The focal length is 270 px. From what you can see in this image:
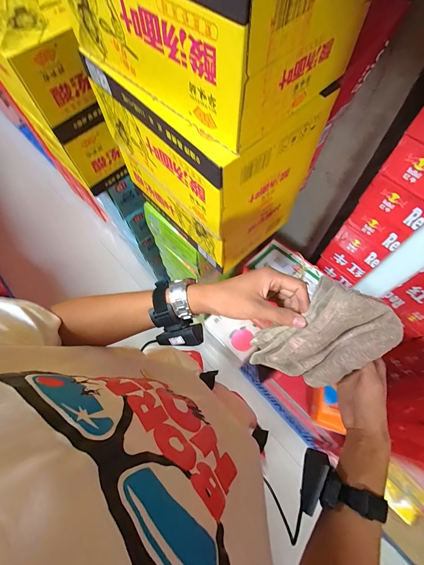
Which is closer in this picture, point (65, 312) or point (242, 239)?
point (65, 312)

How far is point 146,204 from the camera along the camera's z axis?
853 mm

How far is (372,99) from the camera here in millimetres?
591

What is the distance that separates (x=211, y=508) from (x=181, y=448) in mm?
58

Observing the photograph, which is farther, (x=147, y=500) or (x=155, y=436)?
(x=155, y=436)

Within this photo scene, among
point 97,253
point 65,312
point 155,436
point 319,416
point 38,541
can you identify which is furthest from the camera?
point 97,253

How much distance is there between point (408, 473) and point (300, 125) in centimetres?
99.5

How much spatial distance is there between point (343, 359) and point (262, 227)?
42.6 centimetres

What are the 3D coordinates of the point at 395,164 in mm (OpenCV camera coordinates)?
(396, -256, 588)

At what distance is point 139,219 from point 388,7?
2.948 ft

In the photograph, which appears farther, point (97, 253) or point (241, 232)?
point (97, 253)

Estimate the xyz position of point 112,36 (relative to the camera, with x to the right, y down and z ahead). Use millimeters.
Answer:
(-149, -370, 410)

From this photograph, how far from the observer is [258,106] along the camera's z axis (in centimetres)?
35.5

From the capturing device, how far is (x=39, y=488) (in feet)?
0.538

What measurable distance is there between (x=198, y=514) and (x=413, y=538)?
1.679 metres

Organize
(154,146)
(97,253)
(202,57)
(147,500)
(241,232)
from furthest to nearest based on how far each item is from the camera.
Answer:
(97,253) > (241,232) > (154,146) > (202,57) > (147,500)

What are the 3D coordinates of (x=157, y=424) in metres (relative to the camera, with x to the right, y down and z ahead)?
(-0.058, 0.152, 0.291)

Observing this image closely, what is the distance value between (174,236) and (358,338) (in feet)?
2.055

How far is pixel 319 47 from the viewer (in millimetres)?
368

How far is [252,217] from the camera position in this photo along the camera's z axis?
0.603m

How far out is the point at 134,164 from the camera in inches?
27.60

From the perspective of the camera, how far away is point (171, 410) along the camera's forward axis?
1.108 ft

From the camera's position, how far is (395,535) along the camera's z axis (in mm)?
1273
